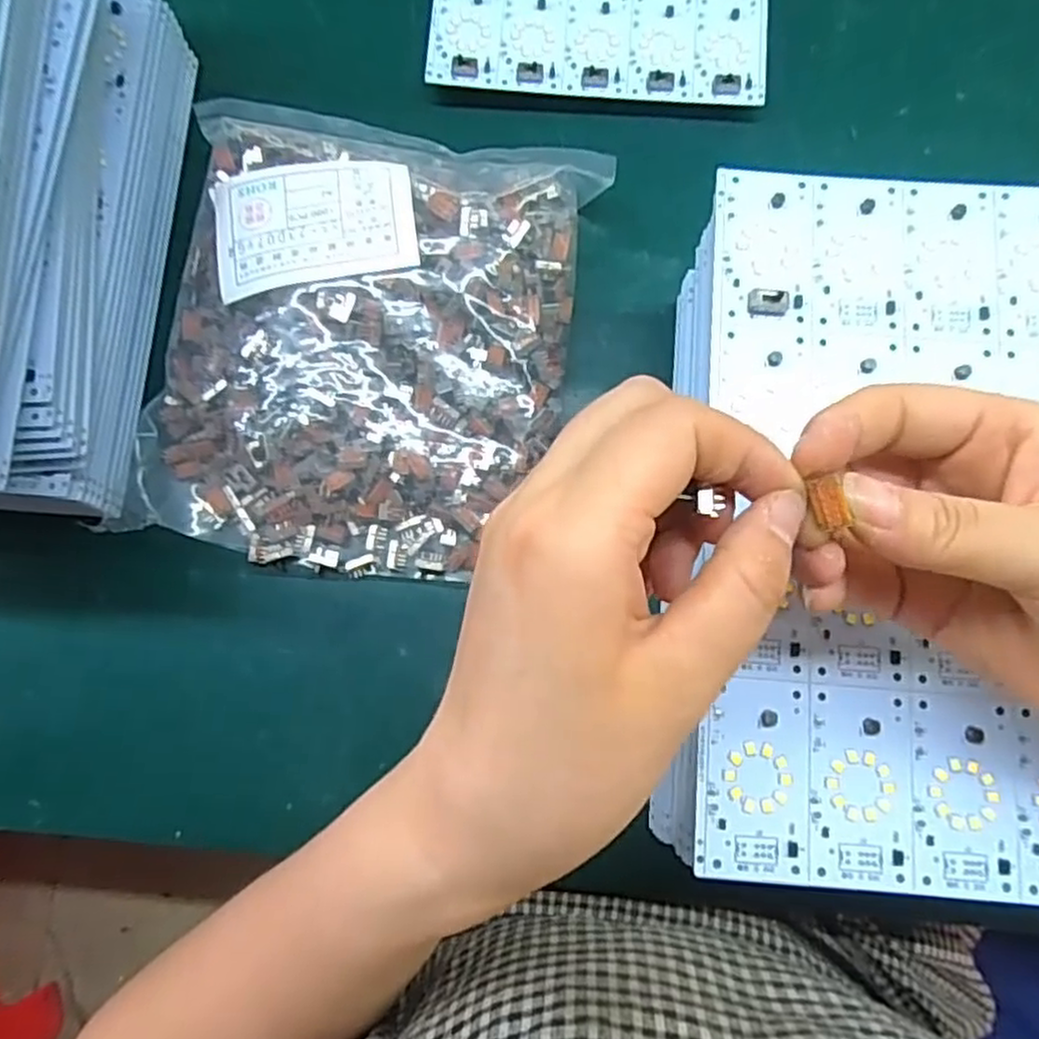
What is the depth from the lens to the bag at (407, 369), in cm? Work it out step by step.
Opposite edges: (404, 134), (328, 572)
Real size parallel to the image plane ≈ 19.6 cm
Size in the image = √((404 - 328)² + (572 - 134)²) = 445 px
Focal length ≈ 720 px
Depth = focal length × real size / size in the image = 720 × 19.6 / 445 = 31.7 cm
